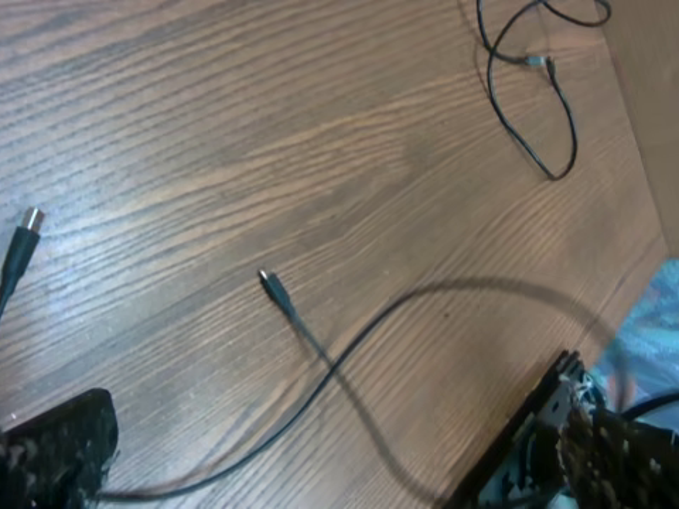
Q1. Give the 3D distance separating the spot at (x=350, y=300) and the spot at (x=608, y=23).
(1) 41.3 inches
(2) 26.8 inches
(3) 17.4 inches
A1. (2) 26.8 inches

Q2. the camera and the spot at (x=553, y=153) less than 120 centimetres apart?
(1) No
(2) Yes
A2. (2) Yes

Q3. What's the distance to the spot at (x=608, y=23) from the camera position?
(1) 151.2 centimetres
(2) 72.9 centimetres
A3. (2) 72.9 centimetres

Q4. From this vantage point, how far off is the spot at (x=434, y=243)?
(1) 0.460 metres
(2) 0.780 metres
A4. (1) 0.460 metres

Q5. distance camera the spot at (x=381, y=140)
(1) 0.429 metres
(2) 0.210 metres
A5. (1) 0.429 metres

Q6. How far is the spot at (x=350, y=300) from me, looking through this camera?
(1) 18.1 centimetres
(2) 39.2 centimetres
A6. (2) 39.2 centimetres

